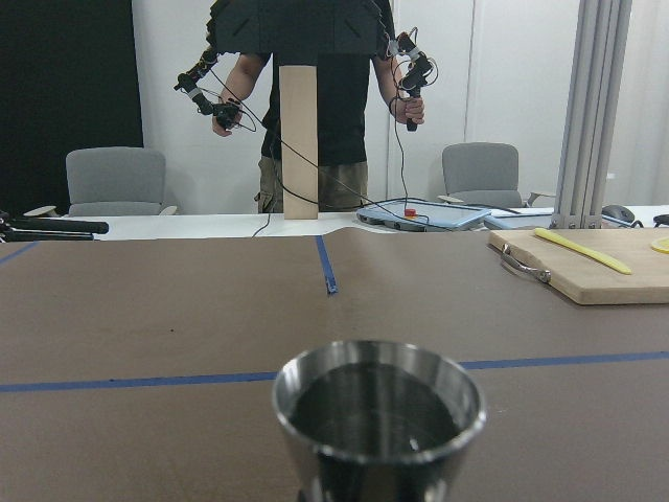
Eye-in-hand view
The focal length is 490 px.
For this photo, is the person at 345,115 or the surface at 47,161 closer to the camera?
person at 345,115
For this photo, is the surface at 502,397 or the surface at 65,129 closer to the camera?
surface at 502,397
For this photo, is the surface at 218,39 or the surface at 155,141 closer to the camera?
surface at 218,39
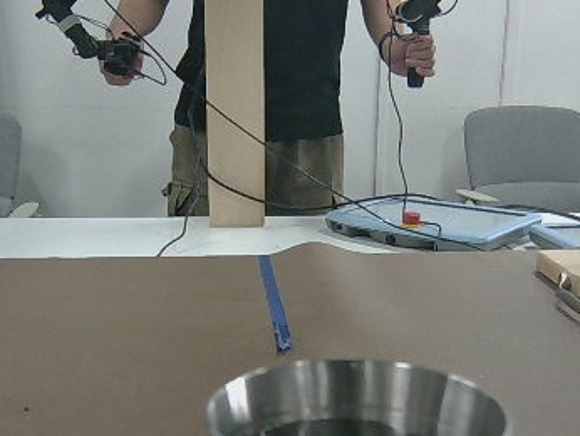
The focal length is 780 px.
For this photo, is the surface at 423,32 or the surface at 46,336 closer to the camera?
surface at 46,336
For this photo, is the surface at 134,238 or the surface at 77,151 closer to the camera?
surface at 134,238
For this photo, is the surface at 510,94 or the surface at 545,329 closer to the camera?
surface at 545,329
